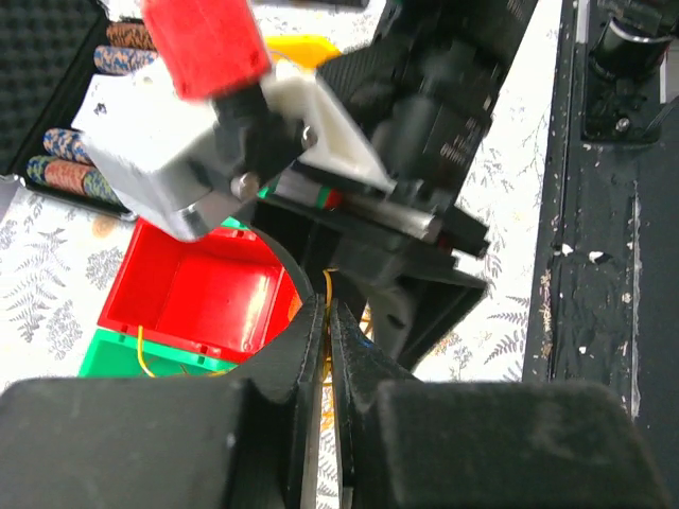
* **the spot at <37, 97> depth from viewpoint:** 57.3 cm
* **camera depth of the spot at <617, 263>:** 39.1 cm
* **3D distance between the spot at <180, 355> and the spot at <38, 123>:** 43.9 cm
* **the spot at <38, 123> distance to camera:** 57.6 cm
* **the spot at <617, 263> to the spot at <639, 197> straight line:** 7.2 cm
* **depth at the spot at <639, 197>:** 40.4 cm
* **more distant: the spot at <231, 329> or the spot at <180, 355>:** the spot at <231, 329>
